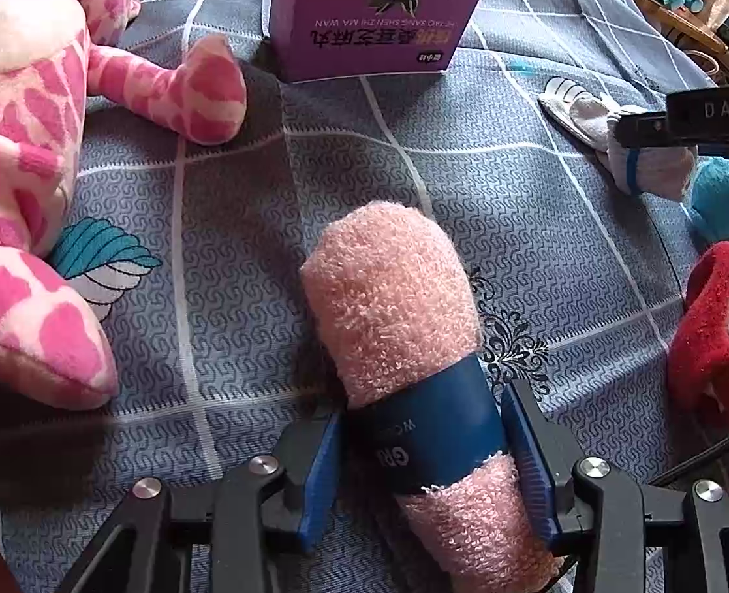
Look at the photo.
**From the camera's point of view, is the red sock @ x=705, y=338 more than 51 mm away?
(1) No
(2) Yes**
(2) Yes

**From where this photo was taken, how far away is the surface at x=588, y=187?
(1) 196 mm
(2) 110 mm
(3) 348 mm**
(1) 196 mm

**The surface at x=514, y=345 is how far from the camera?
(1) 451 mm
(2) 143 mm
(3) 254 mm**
(2) 143 mm

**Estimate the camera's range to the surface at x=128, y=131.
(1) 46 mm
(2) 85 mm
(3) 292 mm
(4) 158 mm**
(4) 158 mm

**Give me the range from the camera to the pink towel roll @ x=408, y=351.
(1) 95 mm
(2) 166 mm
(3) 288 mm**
(1) 95 mm

